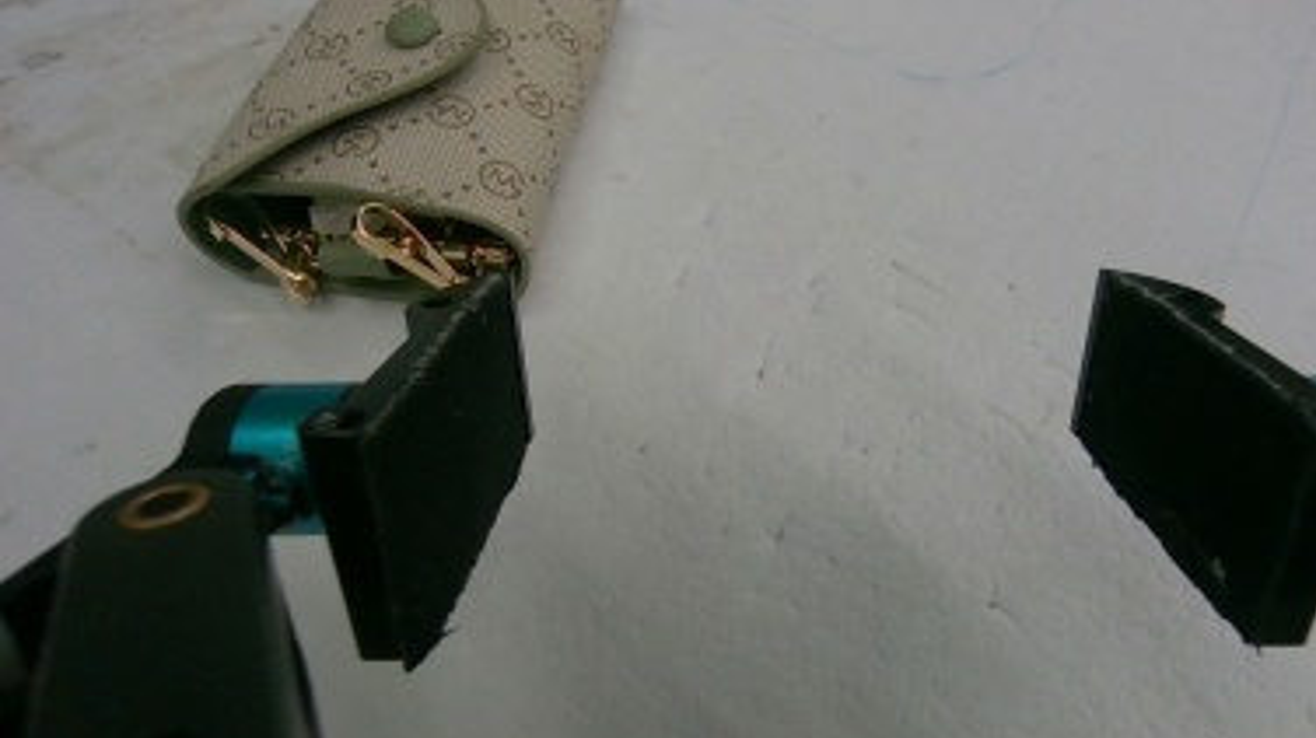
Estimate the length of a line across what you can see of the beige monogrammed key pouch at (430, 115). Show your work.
True size ≈ 5.7 cm
Edges: (278, 62), (559, 160)
Size in pixels = √((559 − 278)² + (160 − 62)²) = 298 px
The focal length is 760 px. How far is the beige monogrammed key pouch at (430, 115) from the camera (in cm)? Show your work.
Depth = focal length × true size ÷ size in pixels = 760 × 5.7 ÷ 298 = 14.5 cm
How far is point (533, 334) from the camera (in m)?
0.150
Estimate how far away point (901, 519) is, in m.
0.136
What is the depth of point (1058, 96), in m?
0.212
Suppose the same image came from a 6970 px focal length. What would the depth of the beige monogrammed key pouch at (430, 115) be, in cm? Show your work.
Depth = focal length × true size ÷ size in pixels = 6970 × 5.7 ÷ 298 = 133.3 cm
